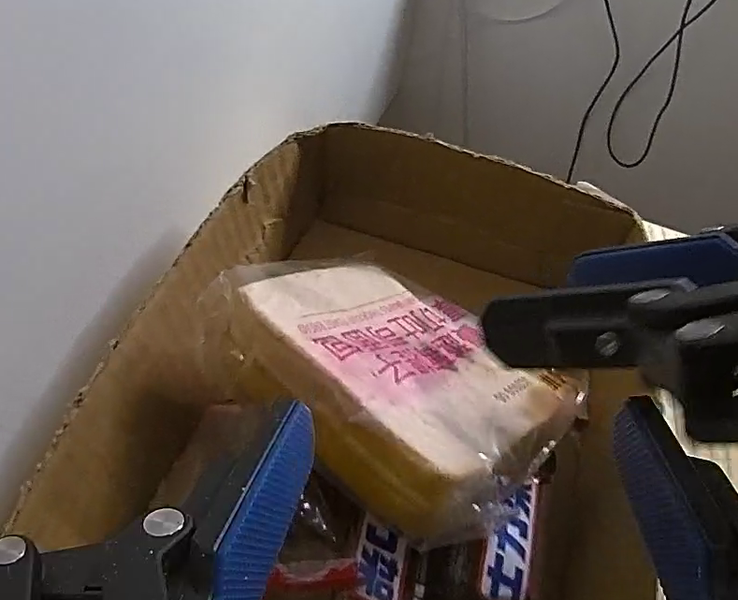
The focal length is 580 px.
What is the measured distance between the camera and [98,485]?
0.547 ft

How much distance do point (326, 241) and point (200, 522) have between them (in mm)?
218

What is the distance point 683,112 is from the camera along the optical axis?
1.829ft

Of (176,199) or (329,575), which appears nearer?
(329,575)

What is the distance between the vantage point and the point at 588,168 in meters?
0.65

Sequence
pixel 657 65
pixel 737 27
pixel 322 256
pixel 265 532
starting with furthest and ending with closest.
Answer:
1. pixel 657 65
2. pixel 737 27
3. pixel 322 256
4. pixel 265 532

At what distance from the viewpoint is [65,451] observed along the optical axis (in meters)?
0.15

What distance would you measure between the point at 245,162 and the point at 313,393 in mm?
191

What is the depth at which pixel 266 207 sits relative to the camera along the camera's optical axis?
251mm

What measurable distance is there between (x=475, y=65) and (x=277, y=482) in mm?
610

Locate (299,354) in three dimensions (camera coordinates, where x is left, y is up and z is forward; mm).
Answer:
(21, -16, 172)

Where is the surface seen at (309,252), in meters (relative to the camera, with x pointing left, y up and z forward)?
(0.030, 0.023, 0.285)

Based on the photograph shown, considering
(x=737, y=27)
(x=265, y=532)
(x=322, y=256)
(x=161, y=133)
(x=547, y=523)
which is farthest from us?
(x=737, y=27)

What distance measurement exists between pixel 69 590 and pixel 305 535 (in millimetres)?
112

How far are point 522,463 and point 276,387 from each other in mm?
79

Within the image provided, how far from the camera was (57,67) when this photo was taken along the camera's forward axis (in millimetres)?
147

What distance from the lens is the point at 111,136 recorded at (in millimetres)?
189

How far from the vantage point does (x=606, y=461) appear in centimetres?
19.6

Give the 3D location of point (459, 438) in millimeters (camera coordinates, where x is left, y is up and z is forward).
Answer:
(-25, -40, 161)

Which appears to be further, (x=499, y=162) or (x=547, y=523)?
(x=499, y=162)

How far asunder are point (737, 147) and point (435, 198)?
1.646 feet

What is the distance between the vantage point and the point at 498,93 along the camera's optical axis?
2.059 feet

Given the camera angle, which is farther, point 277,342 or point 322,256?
point 322,256
